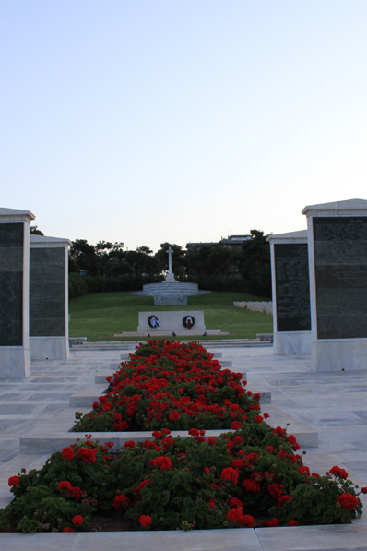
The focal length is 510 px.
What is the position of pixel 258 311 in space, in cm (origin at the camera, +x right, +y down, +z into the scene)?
(628, 303, 4246)

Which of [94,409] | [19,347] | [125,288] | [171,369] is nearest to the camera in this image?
[94,409]

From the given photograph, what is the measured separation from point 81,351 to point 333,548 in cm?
1920

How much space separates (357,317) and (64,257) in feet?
32.7

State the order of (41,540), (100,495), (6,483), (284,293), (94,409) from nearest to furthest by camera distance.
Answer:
(41,540) < (100,495) < (6,483) < (94,409) < (284,293)

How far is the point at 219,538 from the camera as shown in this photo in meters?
2.92

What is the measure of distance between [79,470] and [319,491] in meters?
1.68

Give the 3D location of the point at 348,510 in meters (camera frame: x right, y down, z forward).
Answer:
(1.01, 1.45, 3.12)

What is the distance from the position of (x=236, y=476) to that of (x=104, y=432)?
2392 millimetres

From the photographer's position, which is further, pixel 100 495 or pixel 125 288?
pixel 125 288

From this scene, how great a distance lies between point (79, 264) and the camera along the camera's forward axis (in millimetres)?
75976

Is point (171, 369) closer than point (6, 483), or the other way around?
point (6, 483)

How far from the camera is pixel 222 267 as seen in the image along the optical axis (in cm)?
7417

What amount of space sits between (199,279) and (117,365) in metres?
57.5

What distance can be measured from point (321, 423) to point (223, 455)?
3627 mm

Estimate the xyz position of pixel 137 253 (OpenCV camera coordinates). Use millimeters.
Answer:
(-7136, -3420, 79168)

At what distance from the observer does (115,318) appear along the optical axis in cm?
3754

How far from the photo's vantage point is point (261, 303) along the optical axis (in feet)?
141

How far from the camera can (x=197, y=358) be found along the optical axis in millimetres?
9429

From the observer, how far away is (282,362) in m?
15.0

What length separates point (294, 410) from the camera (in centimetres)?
796

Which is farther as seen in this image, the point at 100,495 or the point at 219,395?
the point at 219,395

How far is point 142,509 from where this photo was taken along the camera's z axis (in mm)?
3277
